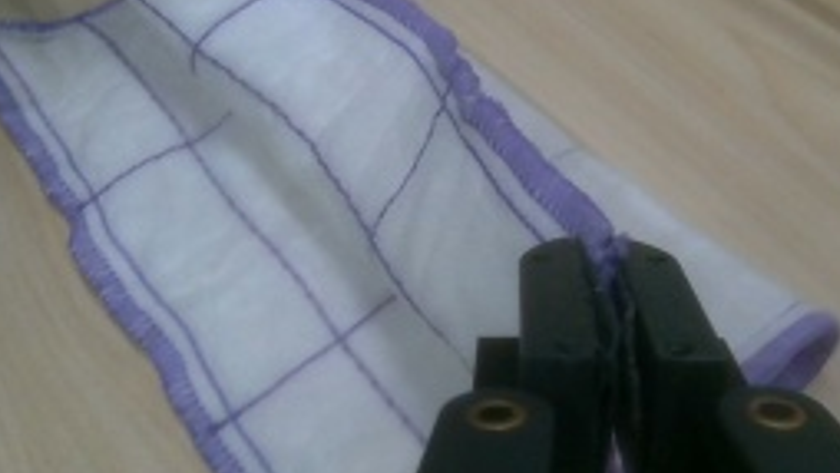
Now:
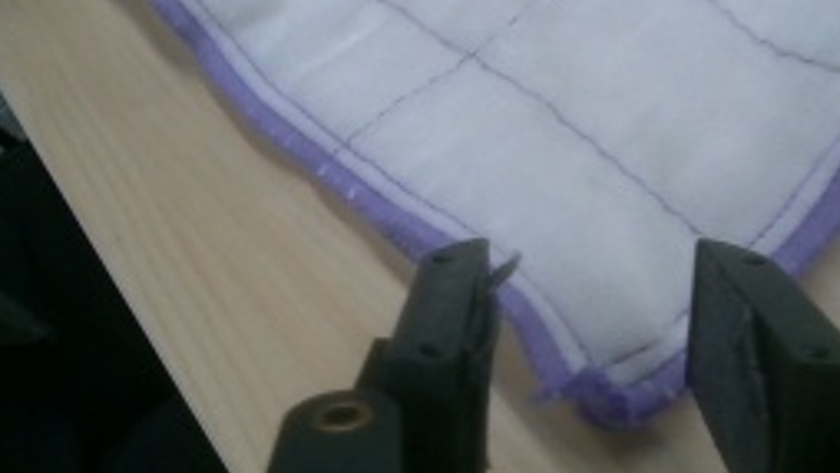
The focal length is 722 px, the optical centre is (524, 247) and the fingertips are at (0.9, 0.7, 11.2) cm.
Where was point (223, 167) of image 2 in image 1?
[102, 420]
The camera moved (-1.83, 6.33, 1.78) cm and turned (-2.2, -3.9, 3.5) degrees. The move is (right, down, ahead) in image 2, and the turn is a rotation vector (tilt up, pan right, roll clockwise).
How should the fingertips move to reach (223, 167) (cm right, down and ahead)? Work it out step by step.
In image 1: (102, 420)
Lens distortion: small
Without the rotation = (102, 420) rotated by (2.2, 3.9, -3.5) degrees = (179, 408)
Disparity in y = 408 - 167 = 241 px
Pixels from centre = 408 - 247 = 161 px
Depth = (focal length * move down - pixels from centre * move ahead) / disparity = (722 * 6.33 - 161 * 1.78) / 241 = (4570.26 - 286.58) / 241 = 4283.68 / 241 = 17.8 cm
Right of the camera = (x - centre x) * depth / focal length = (223 - 524) * 17.8 / 722 = -7.4 cm
Down from the camera = (y - centre y) * depth / focal length = (167 - 247) * 17.8 / 722 = -2.0 cm
From the fingertips = (right, down, depth) - fingertips = (-7.4, -2.0, 17.8) - (0.9, 0.7, 11.2) = (-8.3, -2.7, 6.6) cm
Between the fingers? no
